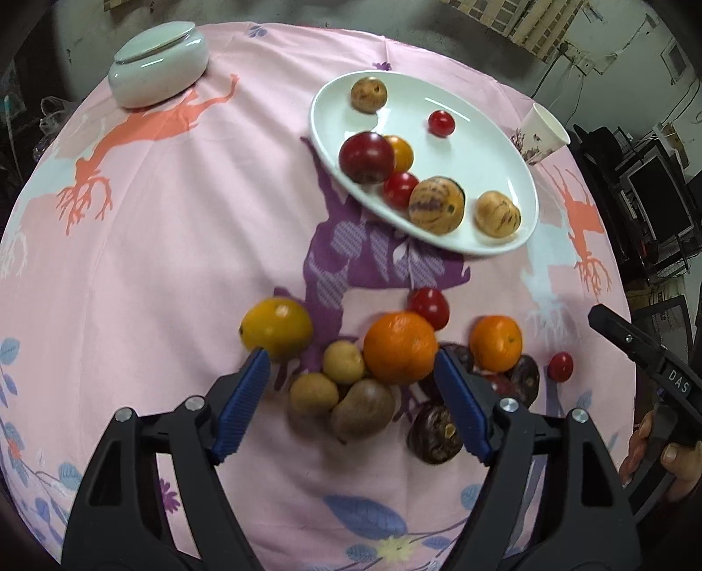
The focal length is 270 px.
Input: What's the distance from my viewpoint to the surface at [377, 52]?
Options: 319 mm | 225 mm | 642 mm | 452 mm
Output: 319 mm
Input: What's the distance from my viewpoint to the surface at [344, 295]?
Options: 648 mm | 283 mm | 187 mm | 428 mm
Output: 187 mm
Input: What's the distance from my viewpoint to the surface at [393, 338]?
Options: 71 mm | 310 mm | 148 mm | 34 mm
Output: 148 mm
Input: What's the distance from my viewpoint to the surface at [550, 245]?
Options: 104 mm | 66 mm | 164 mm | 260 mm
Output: 260 mm
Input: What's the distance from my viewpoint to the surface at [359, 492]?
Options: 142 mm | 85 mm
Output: 142 mm
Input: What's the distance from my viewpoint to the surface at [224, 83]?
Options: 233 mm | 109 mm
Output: 233 mm
